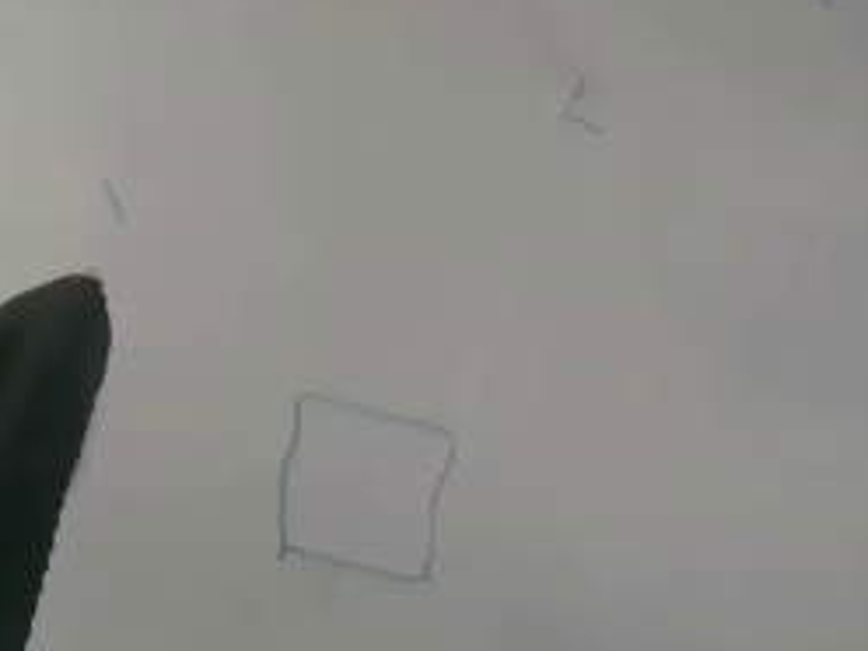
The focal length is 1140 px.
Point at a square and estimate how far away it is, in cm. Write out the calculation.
Position in the image: (369, 460)
Edge pixels: (348, 566), (377, 411)
Apparent size = √((377 − 348)² + (566 − 411)²) = 158 px
Real size ≈ 4.8 cm
Distance from the camera = focal length × real size / apparent size = 1140 × 4.8 / 158 = 34.6 cm
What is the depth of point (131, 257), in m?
0.346
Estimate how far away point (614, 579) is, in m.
0.355
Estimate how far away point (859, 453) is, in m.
0.366
